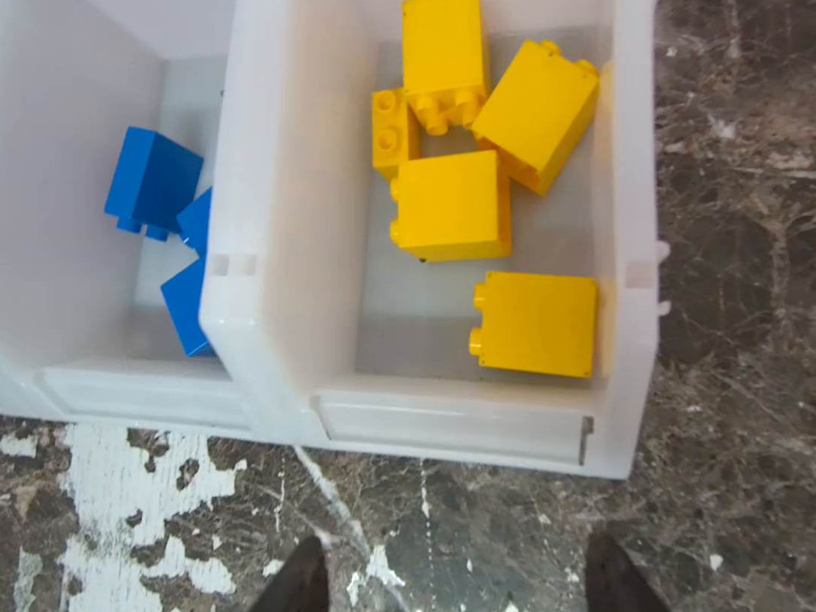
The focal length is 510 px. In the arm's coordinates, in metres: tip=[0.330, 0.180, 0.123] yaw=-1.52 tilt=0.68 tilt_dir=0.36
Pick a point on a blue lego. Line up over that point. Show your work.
Blue lego: pixel (154, 179)
Going straight down, the gripper lands at: (514, 462)
Error right in the picture ~ -0.153 m
Error up in the picture ~ 0.113 m
Picture right, in the arm's axes = (cos(yaw), sin(yaw)) = (cos(-1.52), sin(-1.52)) = (0.051, -0.999)
Picture up, in the arm's axes = (-sin(yaw), cos(yaw)) = (0.999, 0.051)
Move = error right * picture right + error up * picture up = -0.153 * (0.051, -0.999) + 0.113 * (0.999, 0.051) = (0.105, 0.159) m
New position = tip + move = (0.330, 0.180) + (0.105, 0.159) = (0.435, 0.339) m
Length of the move = sqrt(0.105**2 + 0.159**2) = 0.191 m
Lined up before the move (within 0.02 m)? 0.191 >= 0.02, so no
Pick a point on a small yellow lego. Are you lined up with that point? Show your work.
Small yellow lego: pixel (540, 310)
Going straight down, the gripper lands at: (514, 462)
Error right in the picture ~ 0.014 m
Error up in the picture ~ 0.053 m
Picture right, in the arm's axes = (cos(yaw), sin(yaw)) = (cos(-1.52), sin(-1.52)) = (0.051, -0.999)
Picture up, in the arm's axes = (-sin(yaw), cos(yaw)) = (0.999, 0.051)
Move = error right * picture right + error up * picture up = 0.014 * (0.051, -0.999) + 0.053 * (0.999, 0.051) = (0.054, -0.011) m
New position = tip + move = (0.330, 0.180) + (0.054, -0.011) = (0.384, 0.169) m
Length of the move = sqrt(0.054**2 + (-0.011)**2) = 0.055 m
Lined up (within 0.02 m)? 0.055 >= 0.02, so no
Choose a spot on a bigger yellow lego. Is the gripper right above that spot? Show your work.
Bigger yellow lego: pixel (444, 41)
Going straight down, the gripper lands at: (514, 462)
Error right in the picture ~ -0.019 m
Error up in the picture ~ 0.152 m
Picture right, in the arm's axes = (cos(yaw), sin(yaw)) = (cos(-1.52), sin(-1.52)) = (0.051, -0.999)
Picture up, in the arm's axes = (-sin(yaw), cos(yaw)) = (0.999, 0.051)
Move = error right * picture right + error up * picture up = -0.019 * (0.051, -0.999) + 0.152 * (0.999, 0.051) = (0.151, 0.027) m
New position = tip + move = (0.330, 0.180) + (0.151, 0.027) = (0.481, 0.207) m
Length of the move = sqrt(0.151**2 + 0.027**2) = 0.153 m
Lined up (within 0.02 m)? 0.153 >= 0.02, so no
